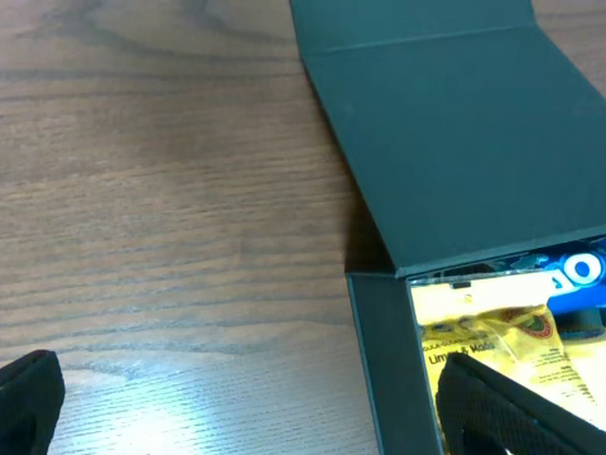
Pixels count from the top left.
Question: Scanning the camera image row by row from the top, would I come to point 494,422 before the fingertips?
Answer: no

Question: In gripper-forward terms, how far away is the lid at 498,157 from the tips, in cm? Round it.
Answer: 18

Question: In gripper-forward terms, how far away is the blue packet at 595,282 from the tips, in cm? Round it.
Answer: 16

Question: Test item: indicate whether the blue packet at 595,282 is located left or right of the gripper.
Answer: right

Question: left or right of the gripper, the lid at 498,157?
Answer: right

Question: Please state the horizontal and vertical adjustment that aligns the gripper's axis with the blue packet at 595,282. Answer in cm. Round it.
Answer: right: 23; down: 8

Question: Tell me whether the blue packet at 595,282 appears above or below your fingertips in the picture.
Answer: above

